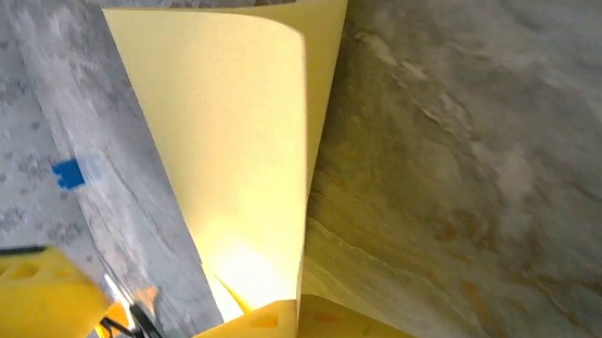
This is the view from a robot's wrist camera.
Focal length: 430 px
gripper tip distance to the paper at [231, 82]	5.4 centimetres.
